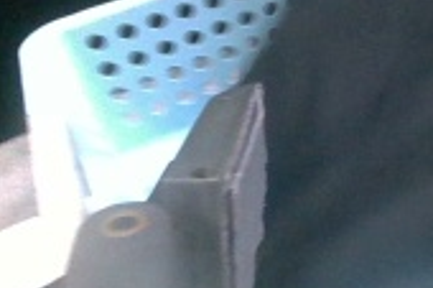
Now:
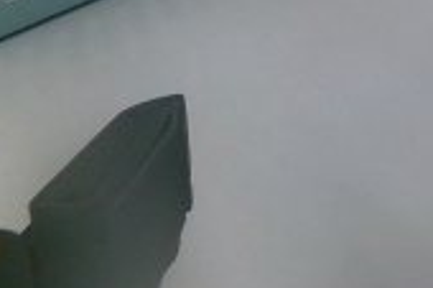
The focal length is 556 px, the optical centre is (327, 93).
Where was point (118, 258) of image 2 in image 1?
on the gripper
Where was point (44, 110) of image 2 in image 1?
out of view
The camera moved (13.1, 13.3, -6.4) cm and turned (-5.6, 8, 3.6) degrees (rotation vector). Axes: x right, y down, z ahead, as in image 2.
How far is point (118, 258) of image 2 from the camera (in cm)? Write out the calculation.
Match in image 1: it moves with the camera, so can't triangulate
Depth by eye: about 6.7 cm
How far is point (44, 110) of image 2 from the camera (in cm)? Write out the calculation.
Match in image 1: out of view, so can't triangulate
Depth by eye: about 22.4 cm
